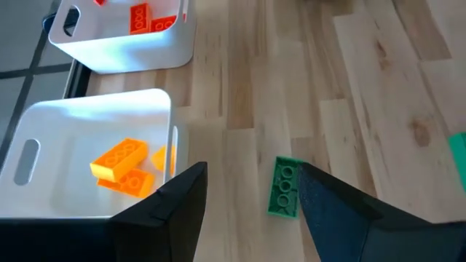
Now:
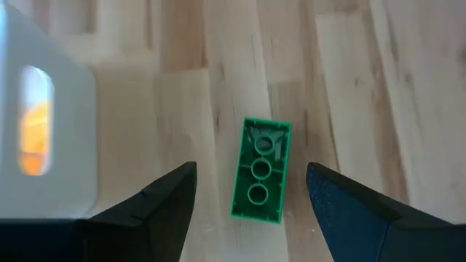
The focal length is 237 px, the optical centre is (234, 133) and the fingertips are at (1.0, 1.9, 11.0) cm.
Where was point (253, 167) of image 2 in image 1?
[280, 185]
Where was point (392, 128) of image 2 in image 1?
[368, 168]
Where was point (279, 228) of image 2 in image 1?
[296, 220]
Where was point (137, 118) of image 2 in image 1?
[211, 157]
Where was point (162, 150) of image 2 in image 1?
[225, 176]
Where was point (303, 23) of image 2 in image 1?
[311, 104]
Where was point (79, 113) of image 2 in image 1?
[184, 152]
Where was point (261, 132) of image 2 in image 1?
[286, 165]
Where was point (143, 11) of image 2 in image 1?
[217, 94]
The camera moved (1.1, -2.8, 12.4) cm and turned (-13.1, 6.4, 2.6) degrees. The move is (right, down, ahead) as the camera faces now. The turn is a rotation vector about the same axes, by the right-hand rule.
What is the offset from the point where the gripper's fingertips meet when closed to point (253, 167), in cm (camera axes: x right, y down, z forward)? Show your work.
In image 1: (280, 185)
Lens distortion: small
Corrected for the turn = (280, 185) rotated by (13.1, -6.4, -2.6) degrees = (253, 128)
Parallax in y = 128 - 167 = -39 px
Pixels from centre = 128 - 133 = -5 px
Depth = (focal length * move down - pixels from centre * move ahead) / parallax = (237 * (-2.8) - (-5) * 12.4) / (-39) = (-663.6 - (-62)) / (-39) = -601.6 / (-39) = 15.4 cm
Right of the camera = (x - centre x) * depth / focal length = (253 - 234) * 15.4 / 237 = 1.2 cm
Down from the camera = (y - centre y) * depth / focal length = (167 - 133) * 15.4 / 237 = 2.2 cm
Offset = (right, down, depth) - fingertips = (1.2, 2.2, 15.4) - (1.0, 1.9, 11.0) = (0.2, 0.3, 4.4) cm
Between the fingers? no
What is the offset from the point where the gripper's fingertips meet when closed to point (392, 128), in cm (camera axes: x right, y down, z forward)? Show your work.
In image 1: (368, 168)
Lens distortion: small
Corrected for the turn = (368, 168) rotated by (13.1, -6.4, -2.6) degrees = (335, 108)
Parallax in x = 335 - 392 = -57 px
Pixels from centre = 335 - 234 = 101 px
Depth = (focal length * move right - pixels from centre * move ahead) / parallax = (237 * 1.1 - 101 * 12.4) / (-57) = (260.7 - 1252.4) / (-57) = -991.7 / (-57) = 17.4 cm
Right of the camera: about 11.8 cm
Down from the camera: about -0.4 cm
Offset = (right, down, depth) - fingertips = (11.8, -0.4, 17.4) - (1.0, 1.9, 11.0) = (10.8, -2.3, 6.4) cm
Between the fingers? no
